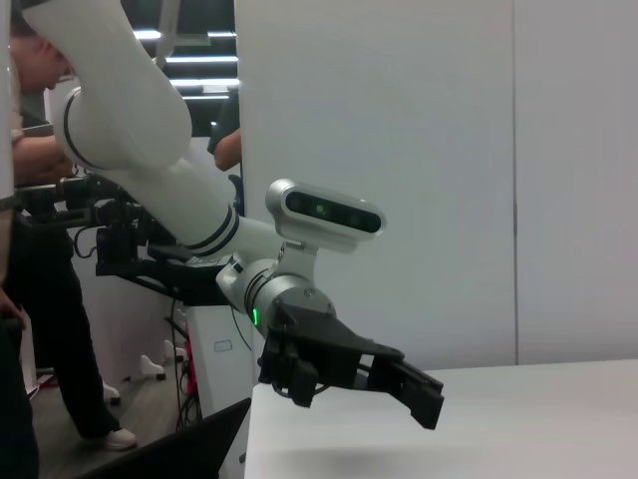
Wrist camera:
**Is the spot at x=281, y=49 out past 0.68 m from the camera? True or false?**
true

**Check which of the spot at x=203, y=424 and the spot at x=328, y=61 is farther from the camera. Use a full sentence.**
Of the spot at x=203, y=424 and the spot at x=328, y=61, the more remote from the camera is the spot at x=328, y=61.

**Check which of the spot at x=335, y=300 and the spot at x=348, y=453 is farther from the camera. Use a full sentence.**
Ranking the spot at x=335, y=300 and the spot at x=348, y=453 by depth, the farther comes out as the spot at x=335, y=300.

